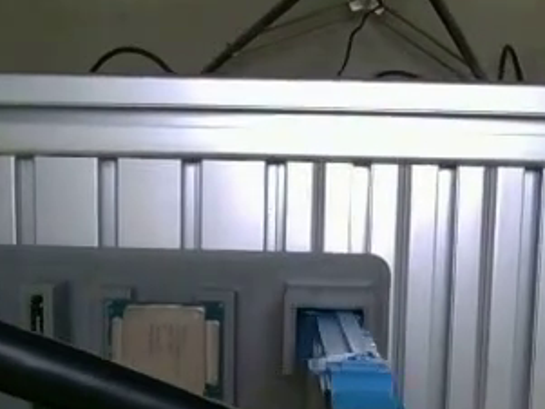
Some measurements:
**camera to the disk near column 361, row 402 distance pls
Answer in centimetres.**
17 cm from the camera.

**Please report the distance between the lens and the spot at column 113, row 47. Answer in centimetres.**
That's 117 cm.

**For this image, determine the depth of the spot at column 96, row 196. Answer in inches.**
13 in.

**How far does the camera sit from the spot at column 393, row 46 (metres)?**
I'd say 1.09 m.

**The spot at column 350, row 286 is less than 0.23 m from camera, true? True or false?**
false

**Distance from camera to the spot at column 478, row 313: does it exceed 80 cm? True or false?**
false

